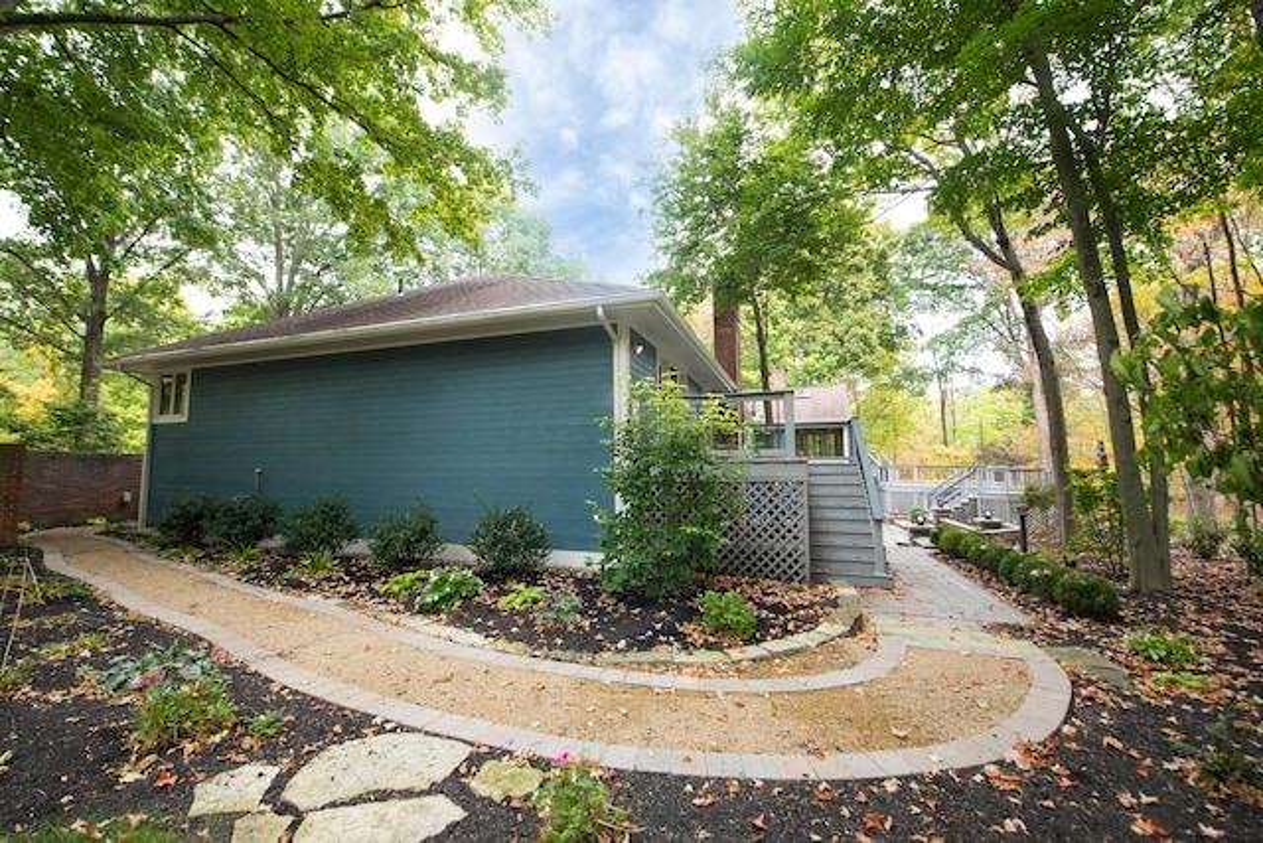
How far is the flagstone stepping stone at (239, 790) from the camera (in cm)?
202.0
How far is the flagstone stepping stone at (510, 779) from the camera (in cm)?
213.5
